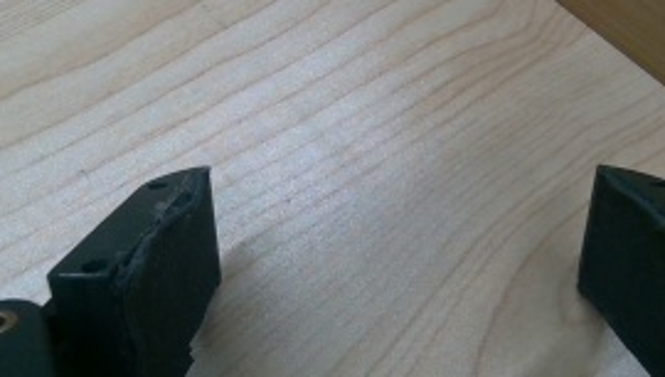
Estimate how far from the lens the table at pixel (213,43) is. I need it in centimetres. It's about 13 centimetres away.
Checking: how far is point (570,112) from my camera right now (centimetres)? Estimated at 12 centimetres.
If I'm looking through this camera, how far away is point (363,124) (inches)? Somewhere near 5 inches.
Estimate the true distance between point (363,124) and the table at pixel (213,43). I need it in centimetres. Approximately 4 centimetres.
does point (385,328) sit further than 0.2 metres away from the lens no
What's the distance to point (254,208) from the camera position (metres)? Looks like 0.11 metres.
